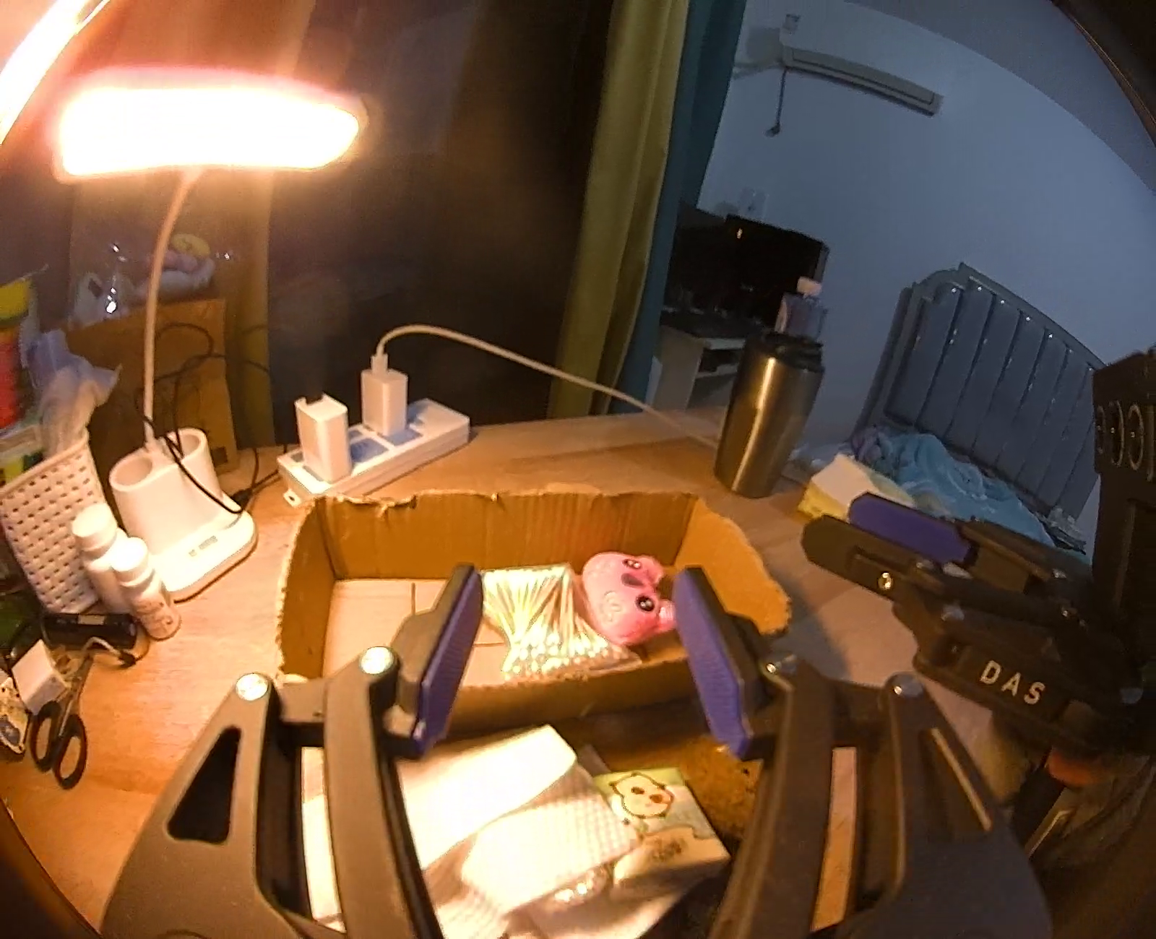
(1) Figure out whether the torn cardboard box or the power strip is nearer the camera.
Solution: torn cardboard box
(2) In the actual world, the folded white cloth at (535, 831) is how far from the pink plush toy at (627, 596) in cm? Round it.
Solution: 15
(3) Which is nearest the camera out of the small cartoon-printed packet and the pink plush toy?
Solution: small cartoon-printed packet
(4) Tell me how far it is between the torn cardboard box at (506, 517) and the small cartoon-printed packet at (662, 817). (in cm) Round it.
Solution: 19
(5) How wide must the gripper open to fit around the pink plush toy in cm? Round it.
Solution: 5
